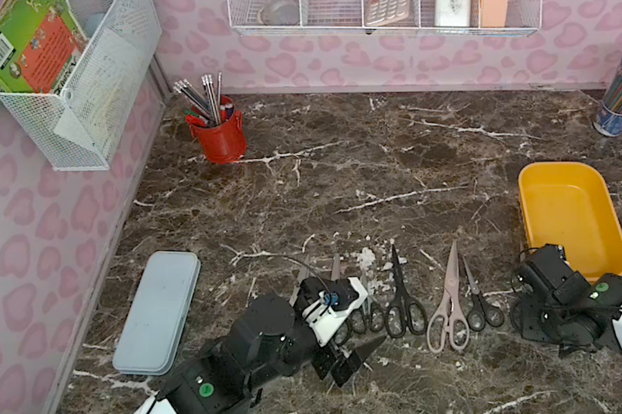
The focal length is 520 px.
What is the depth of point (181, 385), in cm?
58.1
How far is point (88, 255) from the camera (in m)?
0.985
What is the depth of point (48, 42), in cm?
76.5
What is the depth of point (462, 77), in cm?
125.4
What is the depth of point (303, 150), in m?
1.124
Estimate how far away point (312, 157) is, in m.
1.112
